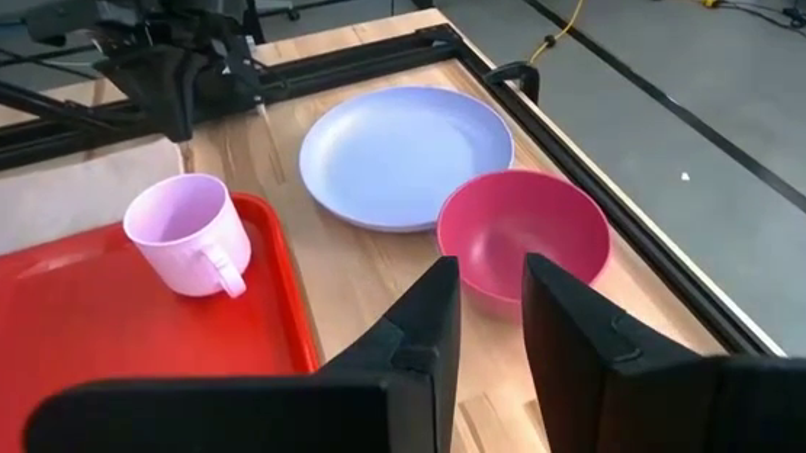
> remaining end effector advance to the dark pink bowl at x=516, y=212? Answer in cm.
33.6
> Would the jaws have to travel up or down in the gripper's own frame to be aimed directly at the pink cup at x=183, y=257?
down
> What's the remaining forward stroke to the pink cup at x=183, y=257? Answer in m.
0.259
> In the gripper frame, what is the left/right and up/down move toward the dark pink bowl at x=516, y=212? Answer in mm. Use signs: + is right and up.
[61, -126]
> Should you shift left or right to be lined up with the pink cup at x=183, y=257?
left
